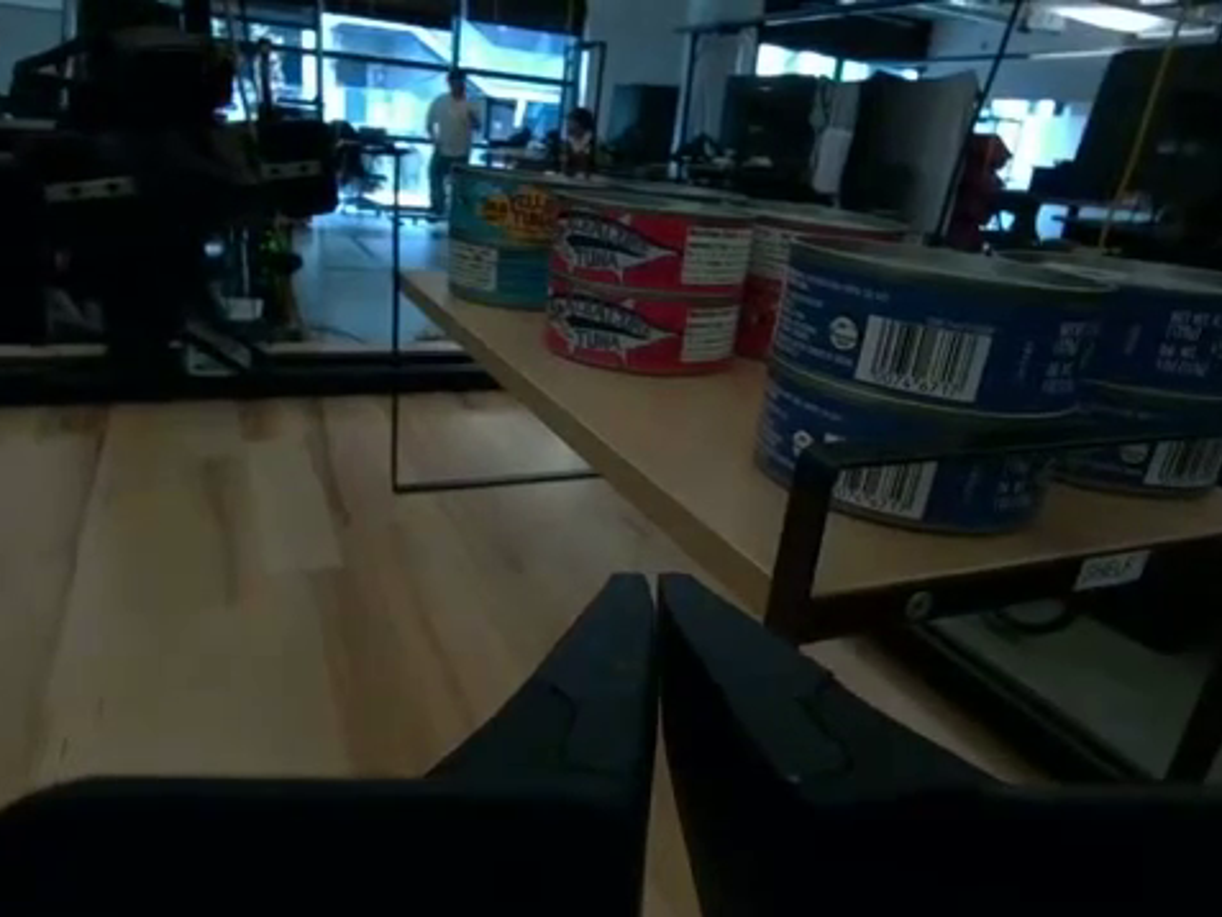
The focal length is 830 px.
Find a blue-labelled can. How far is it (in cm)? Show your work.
Location: (954, 331)
Edges: (784, 296), (1085, 358)
Span in the image = √((1085 - 784)² + (358 - 296)²) = 307 px
Actual span ≈ 7.6 cm
Distance = focal length · actual span / span in the image = 830 · 7.6 / 307 = 20.5 cm
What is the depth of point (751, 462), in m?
0.254
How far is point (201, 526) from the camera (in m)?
0.486
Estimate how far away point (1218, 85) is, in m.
2.337
